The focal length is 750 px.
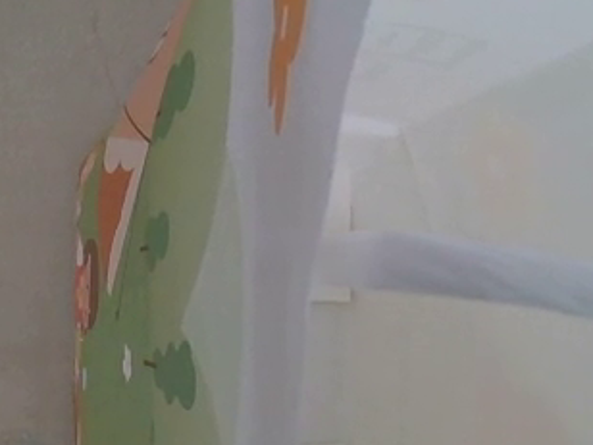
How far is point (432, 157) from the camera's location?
1.127 feet

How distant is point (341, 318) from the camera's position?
1.130ft

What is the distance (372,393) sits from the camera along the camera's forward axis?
339 millimetres

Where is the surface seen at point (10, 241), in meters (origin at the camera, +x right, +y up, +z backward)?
(-0.123, -0.008, -0.315)

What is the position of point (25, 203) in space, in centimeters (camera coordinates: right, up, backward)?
(-11.7, 0.8, -32.0)

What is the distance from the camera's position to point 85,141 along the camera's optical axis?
13.04 inches

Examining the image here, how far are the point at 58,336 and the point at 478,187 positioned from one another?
0.20m

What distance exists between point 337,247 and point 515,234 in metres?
0.08

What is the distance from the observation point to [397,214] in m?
0.34

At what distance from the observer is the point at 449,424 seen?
33.7 cm

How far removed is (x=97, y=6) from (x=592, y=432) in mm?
292

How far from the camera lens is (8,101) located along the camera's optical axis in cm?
32.6

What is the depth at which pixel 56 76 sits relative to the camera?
1.093 ft

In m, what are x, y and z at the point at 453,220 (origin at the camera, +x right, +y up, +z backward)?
(0.070, 0.000, -0.341)

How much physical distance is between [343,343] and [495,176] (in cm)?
10.2

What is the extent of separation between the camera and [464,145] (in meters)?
0.34
